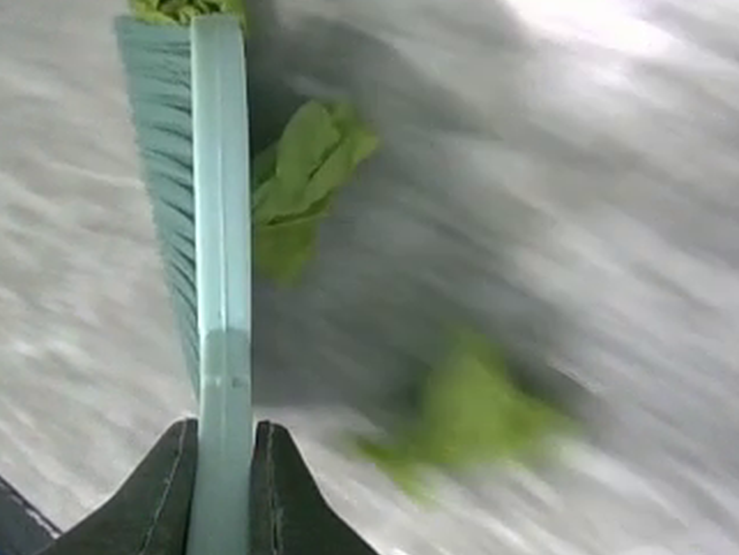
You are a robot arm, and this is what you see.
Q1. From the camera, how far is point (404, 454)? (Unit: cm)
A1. 25.1

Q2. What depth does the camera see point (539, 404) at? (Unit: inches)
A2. 8.7

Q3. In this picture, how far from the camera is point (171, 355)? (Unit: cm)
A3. 28.9

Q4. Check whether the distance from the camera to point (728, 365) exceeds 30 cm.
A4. no

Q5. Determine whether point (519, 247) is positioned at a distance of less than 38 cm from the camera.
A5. yes

